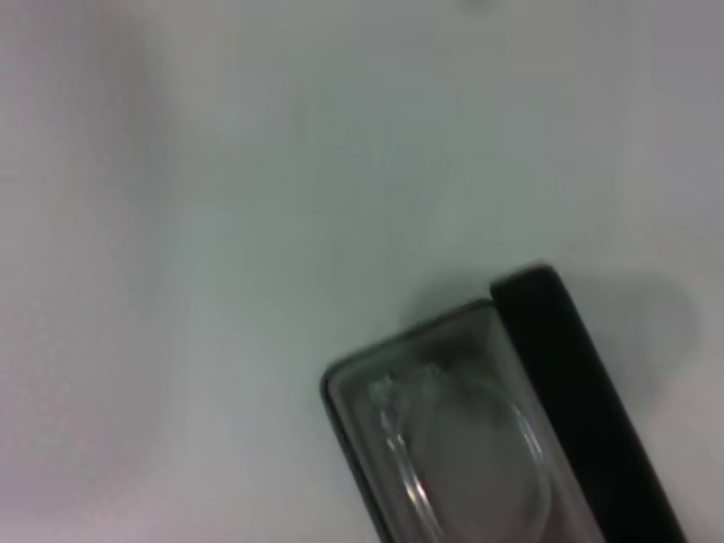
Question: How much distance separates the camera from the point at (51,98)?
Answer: 23.0 centimetres

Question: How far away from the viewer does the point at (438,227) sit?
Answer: 25.5 centimetres

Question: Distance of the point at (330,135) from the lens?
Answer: 25.2 centimetres

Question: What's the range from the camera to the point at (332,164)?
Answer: 25.0 centimetres

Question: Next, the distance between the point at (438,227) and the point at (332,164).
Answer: 4.6 centimetres

